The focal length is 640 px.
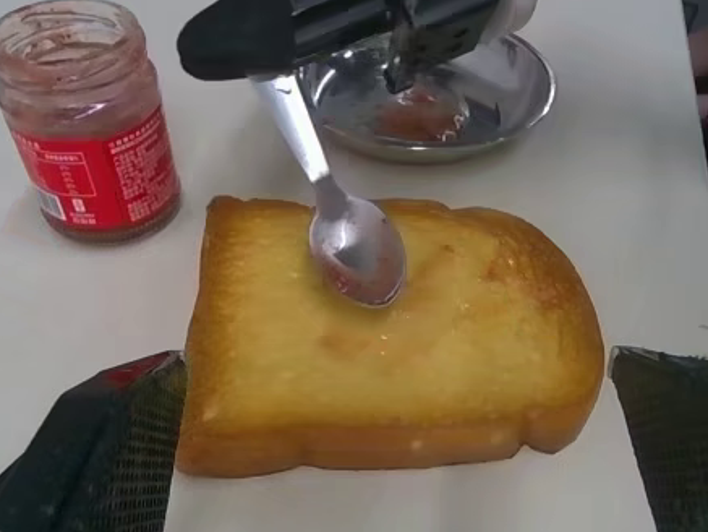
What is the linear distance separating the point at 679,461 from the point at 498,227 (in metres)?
0.156

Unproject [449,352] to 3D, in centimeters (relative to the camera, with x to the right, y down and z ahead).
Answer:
(2.9, 2.7, 19.7)

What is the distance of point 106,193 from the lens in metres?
0.240

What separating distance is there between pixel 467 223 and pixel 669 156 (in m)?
0.142

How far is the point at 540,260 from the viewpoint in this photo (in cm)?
21.8

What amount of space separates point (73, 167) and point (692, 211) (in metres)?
0.255

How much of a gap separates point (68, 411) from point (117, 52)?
0.175 metres

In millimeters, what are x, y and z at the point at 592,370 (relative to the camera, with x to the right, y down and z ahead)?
(71, 31, 189)

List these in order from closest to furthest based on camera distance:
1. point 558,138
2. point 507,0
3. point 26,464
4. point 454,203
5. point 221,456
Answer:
point 26,464 → point 221,456 → point 507,0 → point 454,203 → point 558,138

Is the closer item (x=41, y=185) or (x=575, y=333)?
(x=575, y=333)

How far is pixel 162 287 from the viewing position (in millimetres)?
246

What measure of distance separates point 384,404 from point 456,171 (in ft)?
0.486

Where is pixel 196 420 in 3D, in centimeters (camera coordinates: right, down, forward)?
(-4.5, 4.5, 18.2)

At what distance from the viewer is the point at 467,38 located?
0.765ft

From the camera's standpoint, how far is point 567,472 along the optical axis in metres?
0.194

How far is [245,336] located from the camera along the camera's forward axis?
20.2 cm

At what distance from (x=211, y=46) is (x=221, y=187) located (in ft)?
0.250

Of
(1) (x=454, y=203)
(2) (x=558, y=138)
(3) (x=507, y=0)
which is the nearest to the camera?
(3) (x=507, y=0)

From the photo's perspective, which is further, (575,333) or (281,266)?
(281,266)

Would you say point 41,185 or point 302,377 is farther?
point 41,185

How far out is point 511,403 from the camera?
185mm

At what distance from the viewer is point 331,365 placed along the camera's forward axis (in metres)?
0.195

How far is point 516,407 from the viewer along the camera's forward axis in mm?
184
